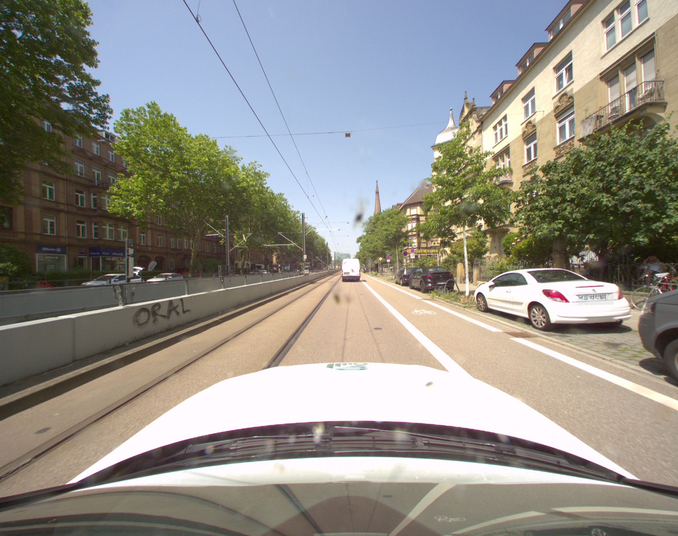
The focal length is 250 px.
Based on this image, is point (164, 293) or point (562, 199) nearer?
point (562, 199)

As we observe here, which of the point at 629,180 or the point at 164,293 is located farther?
the point at 164,293

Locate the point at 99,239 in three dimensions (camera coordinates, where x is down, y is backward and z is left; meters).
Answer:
(-3.27, -31.46, 30.35)

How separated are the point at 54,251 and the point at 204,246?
29.6 meters

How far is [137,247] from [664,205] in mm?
51663

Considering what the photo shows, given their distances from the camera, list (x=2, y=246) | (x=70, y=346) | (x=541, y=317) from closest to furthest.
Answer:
1. (x=70, y=346)
2. (x=541, y=317)
3. (x=2, y=246)

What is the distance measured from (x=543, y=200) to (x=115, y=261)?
47.0 meters

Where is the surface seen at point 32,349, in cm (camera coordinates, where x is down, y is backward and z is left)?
(109, -341, 418)

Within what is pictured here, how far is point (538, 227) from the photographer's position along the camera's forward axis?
9676 millimetres

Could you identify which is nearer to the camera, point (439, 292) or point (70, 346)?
point (70, 346)

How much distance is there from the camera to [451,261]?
23495 millimetres

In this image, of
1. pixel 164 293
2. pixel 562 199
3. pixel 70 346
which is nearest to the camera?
pixel 70 346

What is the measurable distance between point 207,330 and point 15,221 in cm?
3412

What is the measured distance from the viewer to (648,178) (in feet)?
25.1

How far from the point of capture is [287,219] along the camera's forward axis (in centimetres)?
6271

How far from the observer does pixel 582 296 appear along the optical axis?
548 cm

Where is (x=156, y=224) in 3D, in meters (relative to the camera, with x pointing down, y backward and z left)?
(-7.05, -42.86, 31.67)

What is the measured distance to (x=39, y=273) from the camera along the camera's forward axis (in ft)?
73.8

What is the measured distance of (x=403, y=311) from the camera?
28.7 ft

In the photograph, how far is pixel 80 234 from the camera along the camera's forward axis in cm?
3060

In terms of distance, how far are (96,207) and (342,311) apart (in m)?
39.0

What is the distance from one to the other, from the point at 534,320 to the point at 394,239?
21.4m

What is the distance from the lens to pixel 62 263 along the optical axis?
2889cm
